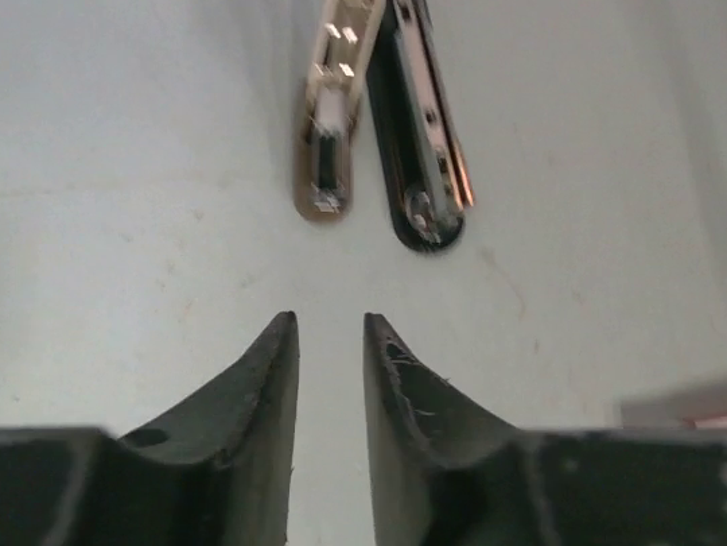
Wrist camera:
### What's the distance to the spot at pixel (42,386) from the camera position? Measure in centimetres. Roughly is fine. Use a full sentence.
The photo places the spot at pixel (42,386) at a depth of 23 centimeters.

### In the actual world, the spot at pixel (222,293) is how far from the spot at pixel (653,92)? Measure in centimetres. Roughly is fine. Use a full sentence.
As the crow flies, the spot at pixel (222,293) to the spot at pixel (653,92) is 29 centimeters.

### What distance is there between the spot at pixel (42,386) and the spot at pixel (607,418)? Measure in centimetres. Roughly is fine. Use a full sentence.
The real-world distance between the spot at pixel (42,386) and the spot at pixel (607,418) is approximately 27 centimeters.

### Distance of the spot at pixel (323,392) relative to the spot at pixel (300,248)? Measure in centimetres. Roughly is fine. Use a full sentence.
In the real scene, the spot at pixel (300,248) and the spot at pixel (323,392) are separated by 7 centimeters, point to point.

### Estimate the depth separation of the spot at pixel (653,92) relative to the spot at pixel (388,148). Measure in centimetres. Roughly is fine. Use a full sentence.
Along the viewing axis, the spot at pixel (653,92) lies beyond the spot at pixel (388,148) by 7 centimeters.

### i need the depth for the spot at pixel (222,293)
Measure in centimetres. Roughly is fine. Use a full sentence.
The depth of the spot at pixel (222,293) is 26 centimeters.

